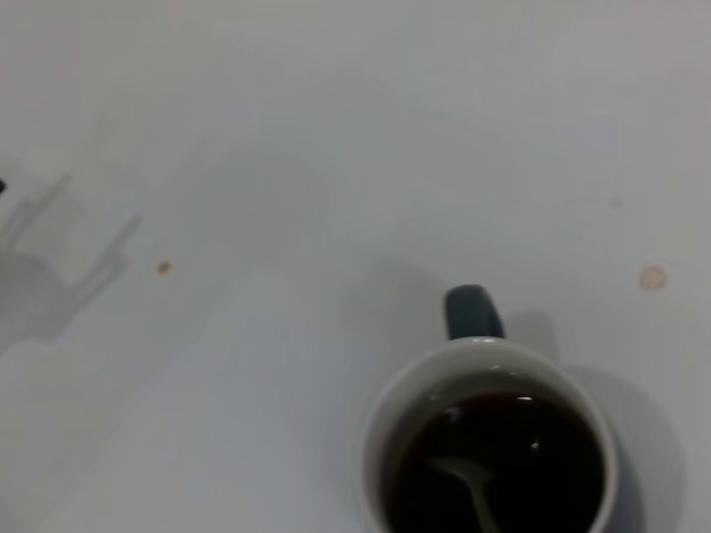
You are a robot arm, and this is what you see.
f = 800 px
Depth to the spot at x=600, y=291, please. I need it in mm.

Looks like 346 millimetres.

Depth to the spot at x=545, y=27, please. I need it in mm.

Looks like 431 millimetres.

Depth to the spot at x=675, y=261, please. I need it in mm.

Looks like 343 millimetres.

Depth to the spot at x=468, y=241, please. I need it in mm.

Looks like 378 millimetres.

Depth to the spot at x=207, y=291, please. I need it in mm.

Looks like 409 millimetres.

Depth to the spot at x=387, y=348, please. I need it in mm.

Looks like 362 millimetres.

